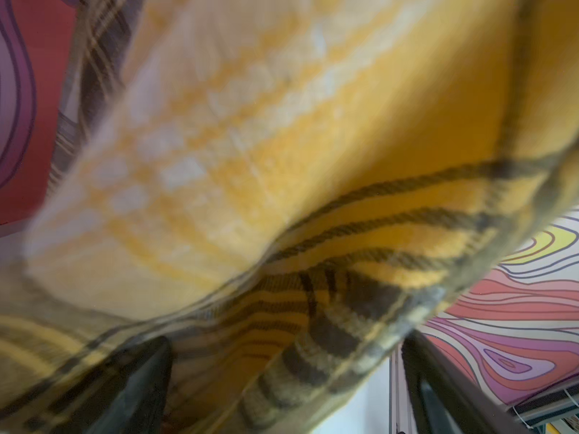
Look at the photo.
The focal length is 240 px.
distance camera to point [137, 410]:
7.6 centimeters.
range to point [47, 70]:
31.5 centimeters.
closer to viewer point [114, 379] vs point [477, 309]:
Point [114, 379].
depth of point [24, 179]:
36.6 centimeters.
